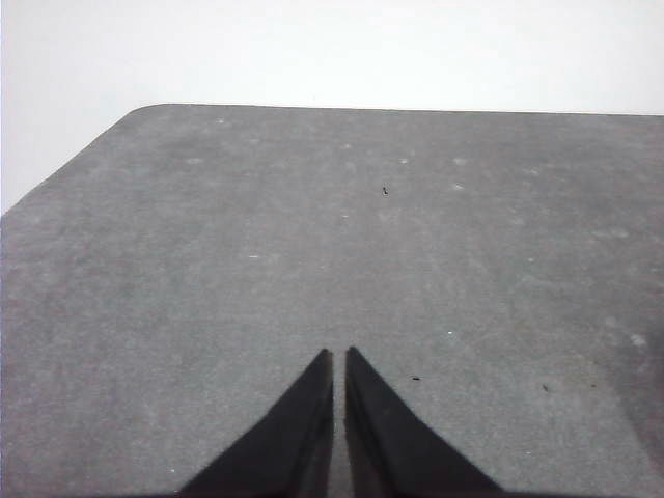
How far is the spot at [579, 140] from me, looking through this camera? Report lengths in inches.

24.1

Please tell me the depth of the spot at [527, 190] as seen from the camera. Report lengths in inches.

19.1

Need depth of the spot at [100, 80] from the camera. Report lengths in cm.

68.0

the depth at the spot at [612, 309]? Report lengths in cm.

32.9

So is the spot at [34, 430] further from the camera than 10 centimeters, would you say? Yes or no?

yes

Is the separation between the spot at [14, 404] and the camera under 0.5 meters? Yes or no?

yes

